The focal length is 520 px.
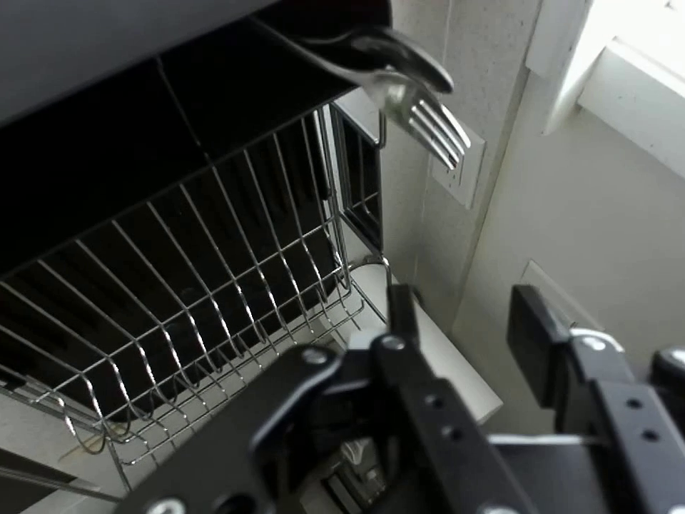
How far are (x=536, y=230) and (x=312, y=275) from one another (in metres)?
0.28

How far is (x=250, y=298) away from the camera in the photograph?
535 millimetres

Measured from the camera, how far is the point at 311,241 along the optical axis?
52.8 cm

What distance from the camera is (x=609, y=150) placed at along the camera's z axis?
0.47m

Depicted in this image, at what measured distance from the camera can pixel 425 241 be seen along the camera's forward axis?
871 mm

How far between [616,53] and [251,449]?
1.457 ft

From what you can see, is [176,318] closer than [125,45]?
No

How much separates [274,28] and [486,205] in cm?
52.1

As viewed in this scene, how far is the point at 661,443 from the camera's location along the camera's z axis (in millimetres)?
82

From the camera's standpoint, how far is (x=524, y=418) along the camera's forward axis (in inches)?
36.71

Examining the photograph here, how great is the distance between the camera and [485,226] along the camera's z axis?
0.72m

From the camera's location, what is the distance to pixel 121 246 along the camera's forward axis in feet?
1.25

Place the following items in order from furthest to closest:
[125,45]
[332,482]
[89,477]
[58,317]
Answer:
1. [332,482]
2. [89,477]
3. [58,317]
4. [125,45]

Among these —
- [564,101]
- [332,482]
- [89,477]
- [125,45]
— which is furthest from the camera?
[332,482]

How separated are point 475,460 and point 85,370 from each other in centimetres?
45.8

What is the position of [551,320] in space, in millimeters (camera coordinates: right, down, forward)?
(55, 17, 136)

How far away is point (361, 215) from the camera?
507 millimetres

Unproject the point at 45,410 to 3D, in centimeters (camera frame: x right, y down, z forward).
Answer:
(-25.5, 13.2, 46.2)

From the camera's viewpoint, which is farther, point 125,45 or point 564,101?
point 564,101

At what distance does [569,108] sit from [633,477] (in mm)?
461

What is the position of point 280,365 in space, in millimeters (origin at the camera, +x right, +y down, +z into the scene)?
(-13, 24, 114)

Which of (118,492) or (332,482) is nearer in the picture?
(118,492)

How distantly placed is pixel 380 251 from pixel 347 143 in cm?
10.8
